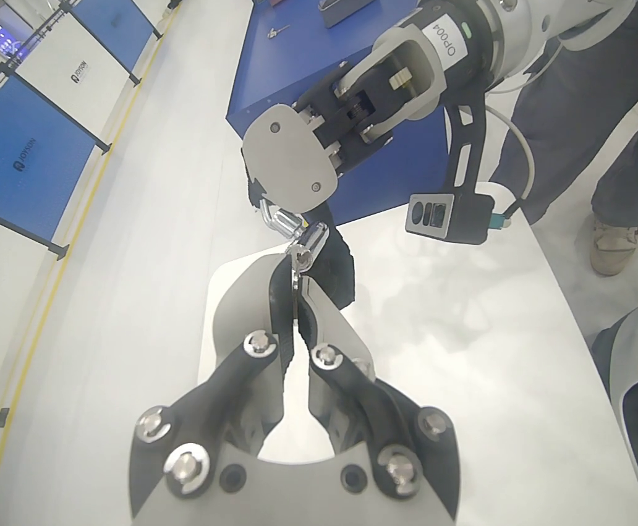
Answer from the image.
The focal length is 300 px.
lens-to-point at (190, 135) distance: 8.5 feet
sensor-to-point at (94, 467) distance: 4.4 feet
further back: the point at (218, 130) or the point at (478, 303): the point at (218, 130)
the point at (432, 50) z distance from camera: 0.5 feet
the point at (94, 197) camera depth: 9.7 feet
